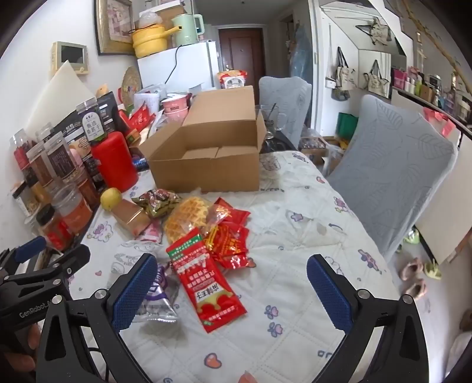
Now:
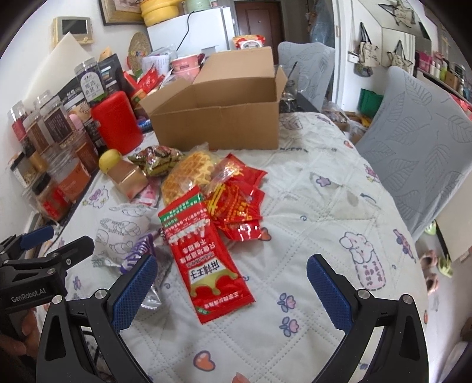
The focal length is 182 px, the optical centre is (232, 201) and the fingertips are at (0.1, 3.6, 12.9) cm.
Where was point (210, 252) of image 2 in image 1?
[210, 277]
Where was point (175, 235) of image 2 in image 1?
[182, 266]
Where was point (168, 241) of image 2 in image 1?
[176, 271]
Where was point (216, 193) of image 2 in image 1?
[211, 233]
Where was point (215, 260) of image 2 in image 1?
[215, 284]
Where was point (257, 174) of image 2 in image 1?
[242, 214]
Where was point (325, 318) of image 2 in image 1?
[305, 321]
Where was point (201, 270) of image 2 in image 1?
[204, 291]
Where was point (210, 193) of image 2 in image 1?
[207, 233]
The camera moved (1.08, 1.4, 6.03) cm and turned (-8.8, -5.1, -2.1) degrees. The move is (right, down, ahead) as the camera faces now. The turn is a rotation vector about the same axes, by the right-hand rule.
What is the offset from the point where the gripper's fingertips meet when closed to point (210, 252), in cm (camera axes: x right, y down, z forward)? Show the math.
Same point in image 1: (210, 277)
Lens distortion: too large to triangulate
Estimated depth ≈ 16.6 cm
Right of the camera ≈ -2.1 cm
Down from the camera ≈ 4.8 cm
From the fingertips = (right, down, depth) - fingertips = (-2.1, 4.8, 16.6) - (0.1, 3.6, 12.9) = (-2.2, 1.2, 3.7) cm
Would the fingertips close on that exact spot? no
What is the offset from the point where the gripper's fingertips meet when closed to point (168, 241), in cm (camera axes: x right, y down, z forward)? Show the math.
Same point in image 1: (176, 271)
Lens distortion: too large to triangulate
Estimated depth ≈ 18.7 cm
Right of the camera ≈ -7.0 cm
Down from the camera ≈ 4.4 cm
From the fingertips = (right, down, depth) - fingertips = (-7.0, 4.4, 18.7) - (0.1, 3.6, 12.9) = (-7.1, 0.8, 5.8) cm
Would the fingertips close on that exact spot? no
